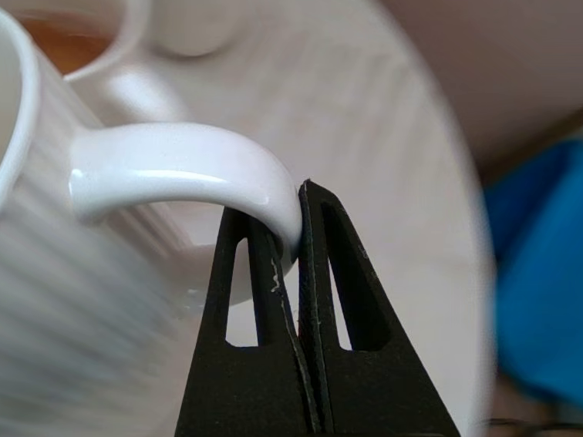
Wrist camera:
**am i right that the point at 426,183 is further from camera than the point at 460,402**
Yes

**between the point at 580,130 and the point at 470,363 which is further from camera**
The point at 580,130

**ok so the point at 531,309 and the point at 213,48, which one is further away from the camera in this shot**
The point at 531,309

**Say how far the point at 213,48 is from the point at 426,183. I need it in centimeters.**
About 15.6 centimeters

**Can you tell how far the point at 426,102 is from the camera in centimeters?**
About 33.7 centimeters

**Judging from the image, how far is the point at 470,363 from the point at 460,402 in centimeters?**
About 2.3 centimeters

